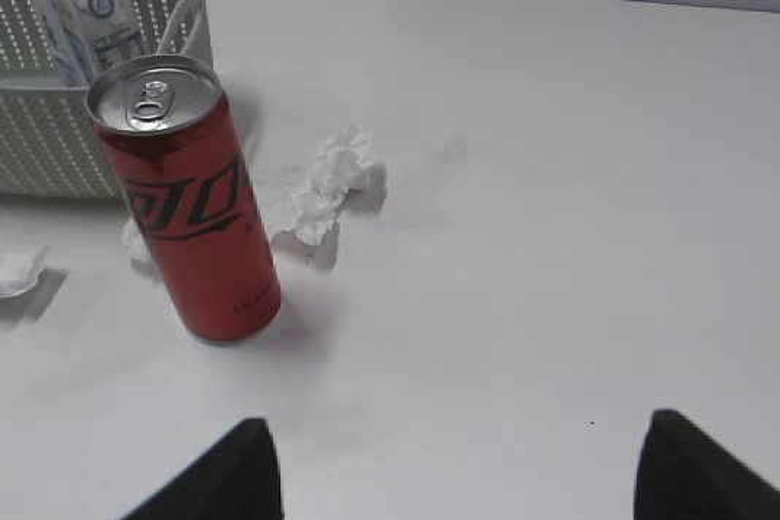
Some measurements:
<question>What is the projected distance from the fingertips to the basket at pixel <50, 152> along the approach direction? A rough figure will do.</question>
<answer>31 cm</answer>
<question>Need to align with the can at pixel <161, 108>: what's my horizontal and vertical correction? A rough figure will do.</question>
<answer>left: 12 cm, up: 3 cm</answer>
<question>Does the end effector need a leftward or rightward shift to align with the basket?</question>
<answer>left</answer>
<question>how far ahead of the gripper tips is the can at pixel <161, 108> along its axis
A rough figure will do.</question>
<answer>20 cm</answer>
